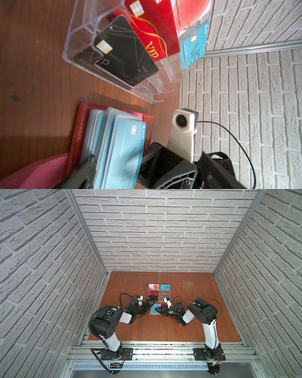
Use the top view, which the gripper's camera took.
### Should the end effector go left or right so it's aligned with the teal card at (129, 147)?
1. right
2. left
2

